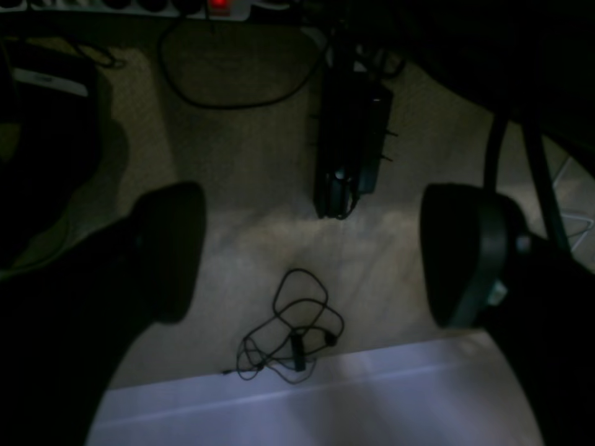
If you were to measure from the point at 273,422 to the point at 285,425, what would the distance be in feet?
0.124

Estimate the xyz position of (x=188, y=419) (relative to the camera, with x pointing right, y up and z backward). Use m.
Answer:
(-0.315, -0.570, -0.987)

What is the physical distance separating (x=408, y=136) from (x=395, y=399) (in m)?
0.818

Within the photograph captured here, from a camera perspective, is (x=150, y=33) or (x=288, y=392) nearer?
(x=150, y=33)

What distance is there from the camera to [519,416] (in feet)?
3.280

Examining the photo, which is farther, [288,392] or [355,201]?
[288,392]

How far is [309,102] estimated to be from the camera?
0.617 meters

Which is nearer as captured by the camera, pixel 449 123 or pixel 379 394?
pixel 449 123

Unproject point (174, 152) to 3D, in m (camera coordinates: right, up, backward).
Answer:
(-0.228, 0.132, -0.641)

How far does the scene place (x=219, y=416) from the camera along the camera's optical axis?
0.994 m

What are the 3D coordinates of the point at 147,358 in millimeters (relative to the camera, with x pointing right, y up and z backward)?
(-441, -401, -1015)

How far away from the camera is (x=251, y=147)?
654mm

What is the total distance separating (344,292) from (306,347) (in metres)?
0.266

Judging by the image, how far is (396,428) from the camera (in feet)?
3.199

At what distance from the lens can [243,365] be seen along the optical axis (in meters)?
1.098

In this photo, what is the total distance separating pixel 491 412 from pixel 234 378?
813mm

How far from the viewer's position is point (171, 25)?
0.510 m

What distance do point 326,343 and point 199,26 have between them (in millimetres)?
924

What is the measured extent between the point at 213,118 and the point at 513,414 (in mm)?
1203

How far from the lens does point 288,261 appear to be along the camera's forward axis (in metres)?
0.851

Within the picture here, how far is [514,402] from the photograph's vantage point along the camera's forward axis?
3.370 feet
